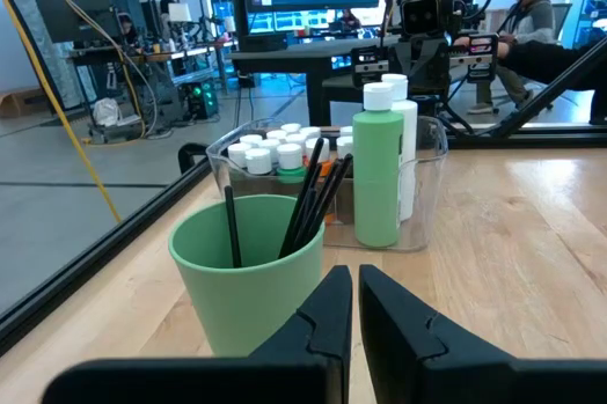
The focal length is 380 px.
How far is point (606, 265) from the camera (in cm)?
35.2
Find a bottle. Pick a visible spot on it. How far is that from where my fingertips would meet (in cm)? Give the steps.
Where the fingertips would meet: at (350, 277), depth ≈ 11.0 cm
Bottle: at (378, 122), depth ≈ 34.4 cm
Forward = object depth − fingertip depth = 34.4 − 11.0 = 23.4 cm
Right of the fingertips ≈ 4.7 cm
Down from the fingertips ≈ -10.2 cm
Straight-line distance = √(forward² + right² + down²) = √(23.4² + 4.7² + (-10.2)²) = 26.0 cm
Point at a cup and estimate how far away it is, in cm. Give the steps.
Location: (247, 299)
Opposite edges: (191, 296), (322, 240)
Span in pixels = √((322 − 191)² + (296 − 240)²) = 142 px
Real span ≈ 7.5 cm
Depth = focal length × real span / span in pixels = 380 × 7.5 / 142 = 20.1 cm
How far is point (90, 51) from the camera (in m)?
3.614
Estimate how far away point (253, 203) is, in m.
0.247
